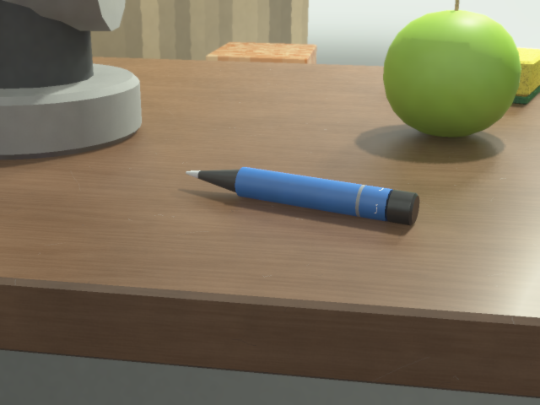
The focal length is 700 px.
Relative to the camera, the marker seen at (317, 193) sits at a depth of 12 in.
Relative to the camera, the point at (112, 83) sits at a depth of 17 in.
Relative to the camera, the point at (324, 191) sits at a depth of 12 in.
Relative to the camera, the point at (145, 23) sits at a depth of 179 in.
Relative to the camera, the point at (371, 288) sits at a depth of 10 in.
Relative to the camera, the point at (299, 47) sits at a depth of 101 in.
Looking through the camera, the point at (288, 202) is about 13 in away.
